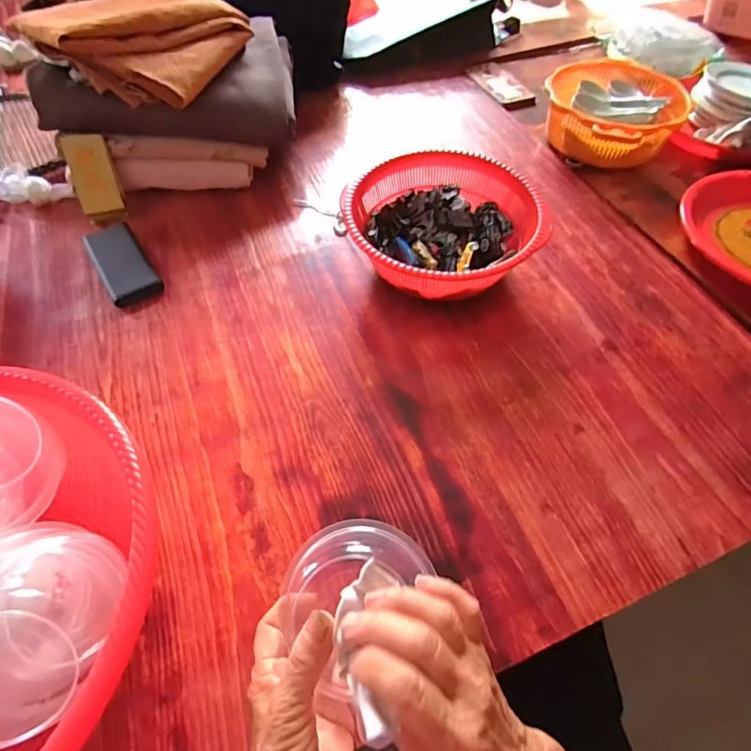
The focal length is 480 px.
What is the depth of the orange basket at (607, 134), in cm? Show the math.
Endpoints: (547, 112), (689, 112)
Real size: about 23.3 cm
Size in pixels = 689 - 547 = 142 px
Distance = focal length * real size / size in pixels = 480 * 23.3 / 142 = 78.8 cm
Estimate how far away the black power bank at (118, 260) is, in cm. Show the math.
Endpoints: (105, 227), (143, 301)
Real size: about 11.2 cm
Size in pixels = sqrt((143 - 105)^2 + (301 - 227)^2) = 83 px
Distance = focal length * real size / size in pixels = 480 * 11.2 / 83 = 64.8 cm
